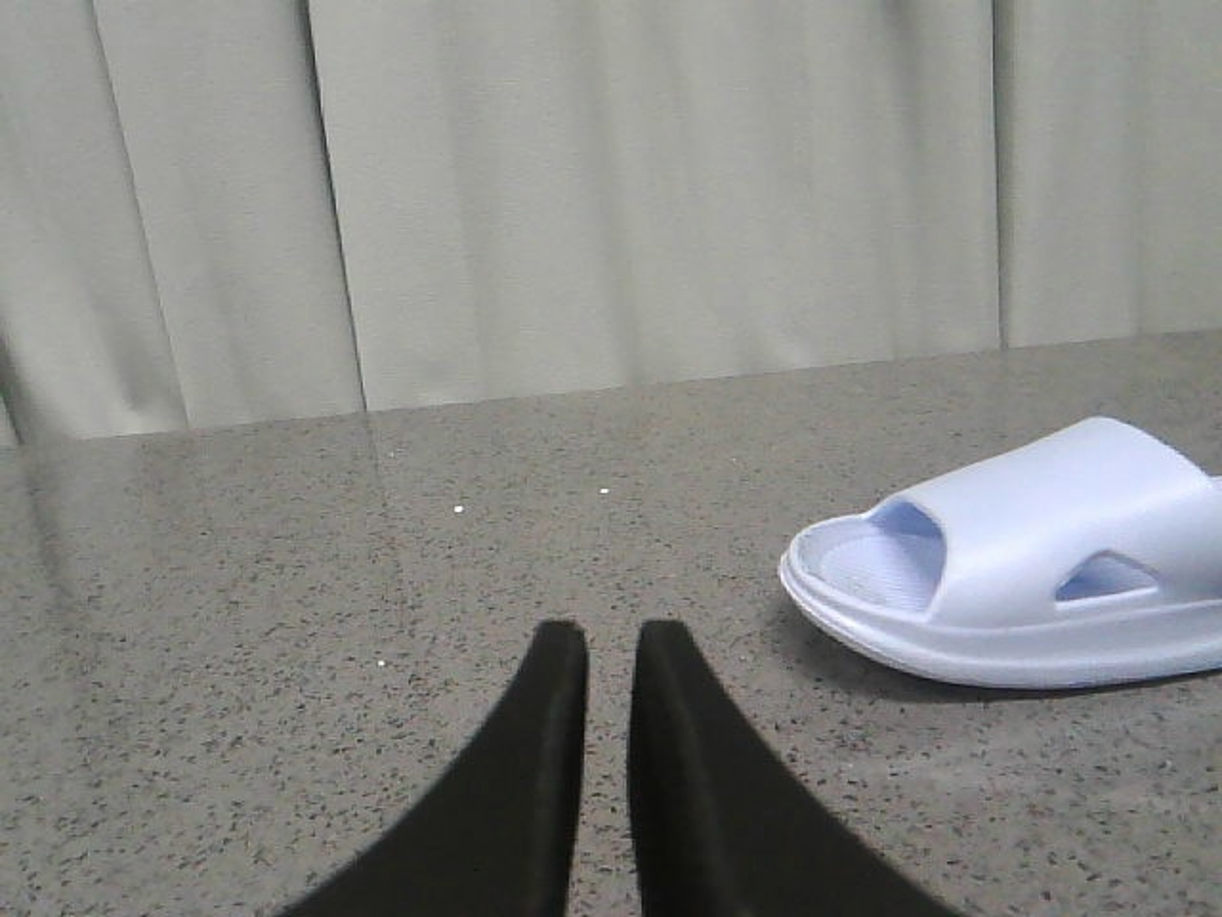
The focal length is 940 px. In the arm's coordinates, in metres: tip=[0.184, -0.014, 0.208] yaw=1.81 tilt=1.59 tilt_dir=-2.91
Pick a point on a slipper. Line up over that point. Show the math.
Slipper: at (1030, 574)
Spot straight below the gripper: below the picture
Error right in the picture ≈ 0.119 m
Error up in the picture ≈ 0.145 m
Picture right, in the arm's axes = (cos(yaw), sin(yaw)) = (cos(1.81), sin(1.81)) = (-0.237, 0.972)
Picture up, in the arm's axes = (-sin(yaw), cos(yaw)) = (-0.972, -0.237)
Move = error right × picture right + error up × picture up = 0.119 × (-0.237, 0.972) + 0.145 × (-0.972, -0.237) = (-0.169, 0.081) m
Target = tip + move = (0.184, -0.014) + (-0.169, 0.081) = (0.015, 0.067) m
Length of the move = √((-0.169)² + 0.081²) = 0.187 m
Lined up already (within 0.02 m)? 0.187 ≥ 0.02, so no
